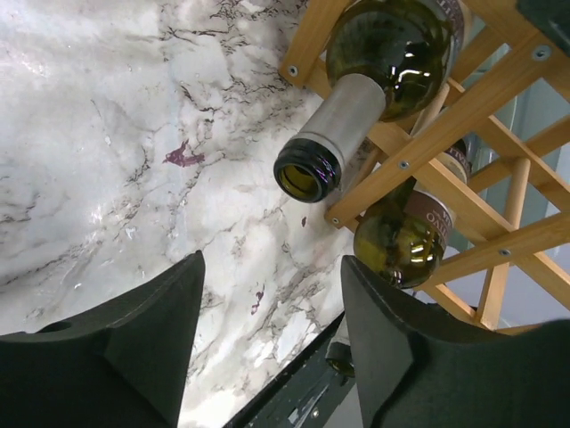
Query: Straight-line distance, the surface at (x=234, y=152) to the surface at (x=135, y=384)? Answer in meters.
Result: 0.169 m
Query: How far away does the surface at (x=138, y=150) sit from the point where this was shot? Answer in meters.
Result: 0.173 m
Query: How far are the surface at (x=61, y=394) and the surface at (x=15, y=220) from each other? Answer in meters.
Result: 0.106 m
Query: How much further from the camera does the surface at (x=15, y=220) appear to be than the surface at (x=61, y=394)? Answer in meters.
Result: 0.076 m
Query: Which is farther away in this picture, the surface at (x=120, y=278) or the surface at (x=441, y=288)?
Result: The surface at (x=441, y=288)
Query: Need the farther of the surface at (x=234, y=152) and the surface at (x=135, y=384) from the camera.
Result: The surface at (x=234, y=152)
